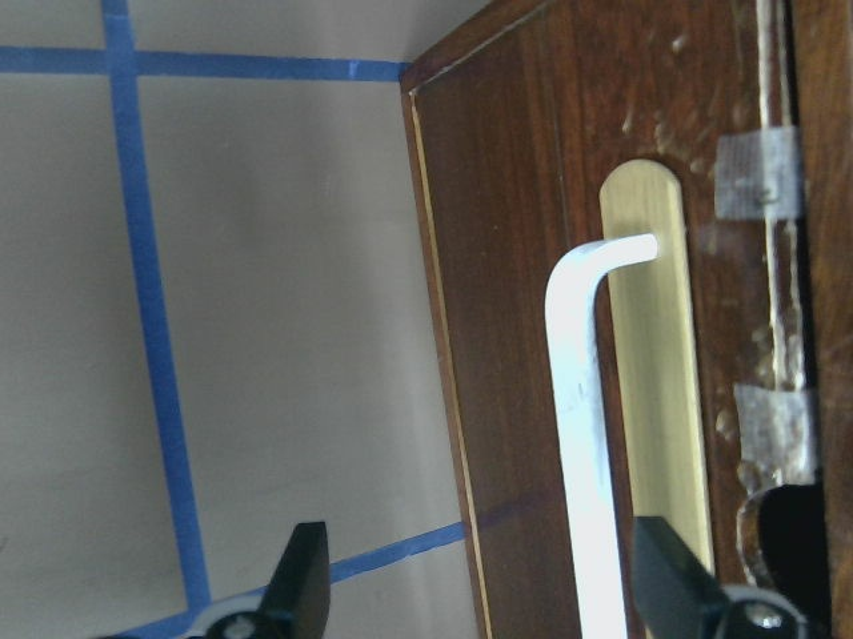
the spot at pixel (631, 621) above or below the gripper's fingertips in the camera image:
Below
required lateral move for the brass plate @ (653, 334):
Right
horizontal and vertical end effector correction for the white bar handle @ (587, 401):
Right: 30 millimeters / up: 35 millimeters
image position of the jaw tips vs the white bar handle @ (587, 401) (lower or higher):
Lower
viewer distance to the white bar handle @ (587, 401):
168 millimeters
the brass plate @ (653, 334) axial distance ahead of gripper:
24 millimeters
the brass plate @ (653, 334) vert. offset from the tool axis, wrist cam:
Up: 51 millimeters
